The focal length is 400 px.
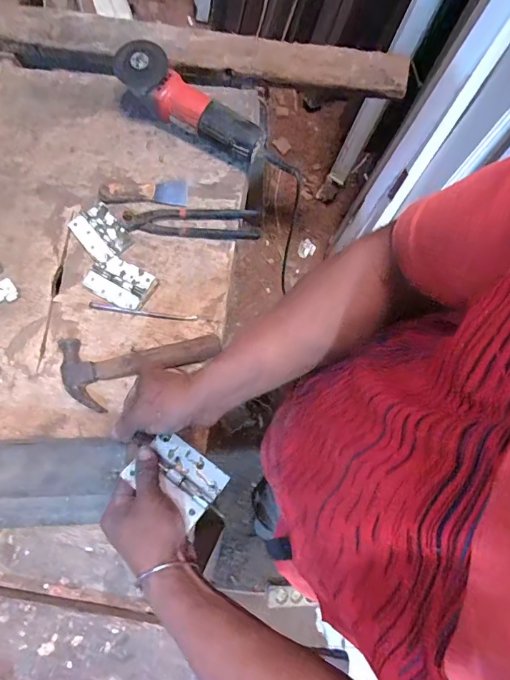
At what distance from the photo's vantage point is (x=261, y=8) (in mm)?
1230

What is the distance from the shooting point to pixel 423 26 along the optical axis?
95.7 cm

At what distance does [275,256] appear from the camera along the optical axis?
4.164 feet

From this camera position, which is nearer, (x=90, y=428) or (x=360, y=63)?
(x=90, y=428)

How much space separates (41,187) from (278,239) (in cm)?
73.9

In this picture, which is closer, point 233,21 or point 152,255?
point 152,255

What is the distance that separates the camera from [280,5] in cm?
120.7

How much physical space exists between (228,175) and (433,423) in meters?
0.59

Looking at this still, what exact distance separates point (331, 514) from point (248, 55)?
74.8 centimetres

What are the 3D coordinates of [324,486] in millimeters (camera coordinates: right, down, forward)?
(56, 119, 325)

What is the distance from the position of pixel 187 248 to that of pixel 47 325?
253 millimetres

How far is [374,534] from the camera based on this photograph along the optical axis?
0.26m

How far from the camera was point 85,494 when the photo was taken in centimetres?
52.4

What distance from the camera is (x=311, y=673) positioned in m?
0.31

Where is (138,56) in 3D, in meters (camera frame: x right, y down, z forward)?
(-0.181, -0.439, 0.621)

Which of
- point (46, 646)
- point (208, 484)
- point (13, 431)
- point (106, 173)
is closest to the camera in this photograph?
point (208, 484)

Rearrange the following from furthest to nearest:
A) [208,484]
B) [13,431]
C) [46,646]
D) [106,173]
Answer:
1. [106,173]
2. [13,431]
3. [46,646]
4. [208,484]

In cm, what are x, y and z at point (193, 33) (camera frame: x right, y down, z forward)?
(-10.7, -53.2, 69.8)

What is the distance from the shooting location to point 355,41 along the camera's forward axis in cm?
135.1

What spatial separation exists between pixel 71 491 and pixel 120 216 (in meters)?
0.43

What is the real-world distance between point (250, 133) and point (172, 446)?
0.49 m

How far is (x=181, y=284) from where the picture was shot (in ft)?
2.13

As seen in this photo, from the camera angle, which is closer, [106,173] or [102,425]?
[102,425]
